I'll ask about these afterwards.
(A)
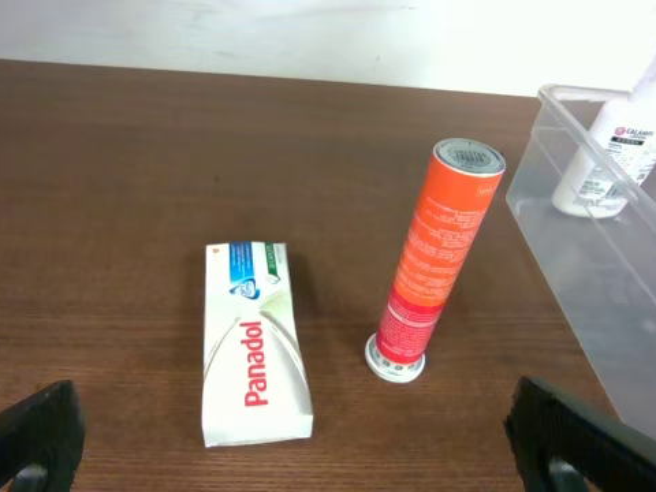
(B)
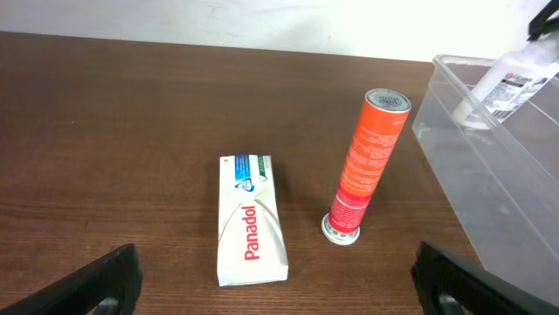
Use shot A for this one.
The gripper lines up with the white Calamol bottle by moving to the right.
